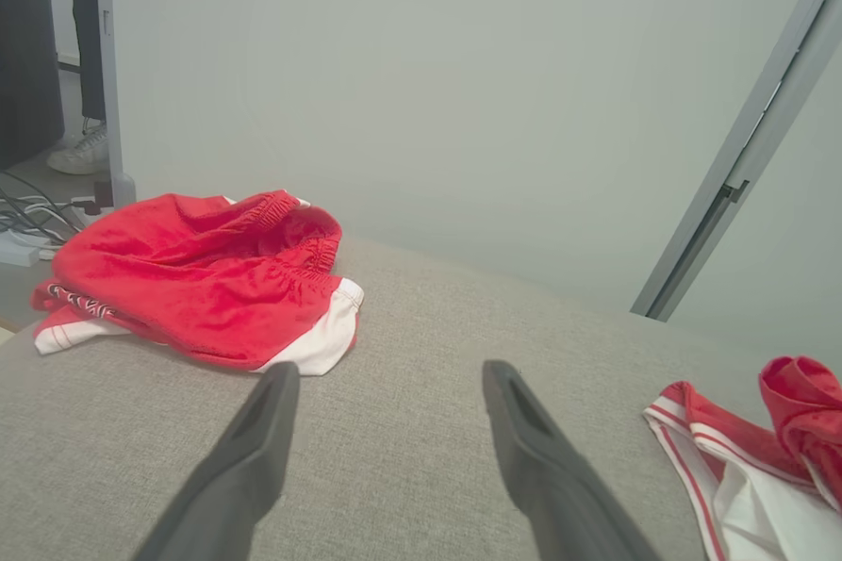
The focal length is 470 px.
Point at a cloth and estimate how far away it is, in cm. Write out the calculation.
Location: (191, 272)
Edge pixels: (53, 267), (359, 287)
Size in pixels = sqrt((359 - 53)^2 + (287 - 267)^2) = 307 px
True size ≈ 20.9 cm
Depth = focal length * true size / size in pixels = 470 * 20.9 / 307 = 32.0 cm
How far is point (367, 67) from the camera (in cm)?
69.6
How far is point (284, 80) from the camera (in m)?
0.730
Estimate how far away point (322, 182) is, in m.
0.795
